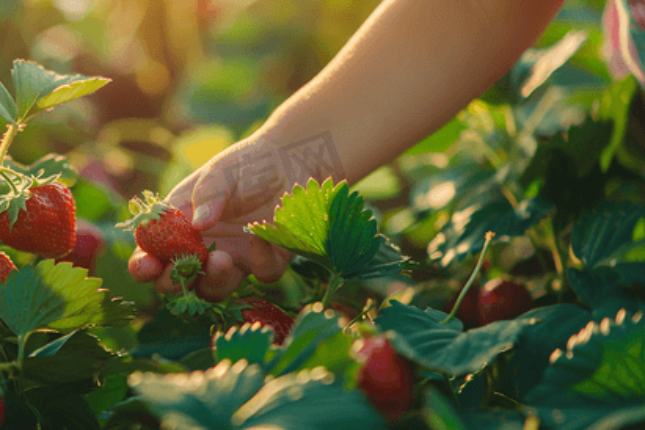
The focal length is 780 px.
- the red strawberry @ 163,231 distance from viewpoint: 36.0 cm
- camera depth of the green leaf @ 446,339: 29.4 cm
- distance the green leaf @ 446,339 to the red strawberry @ 163,231: 13.5 cm
- 3D dist the spot at 520,14 to the spot at 303,214: 21.3 cm
- deeper of the spot at 441,25 and the spot at 303,214: The spot at 441,25
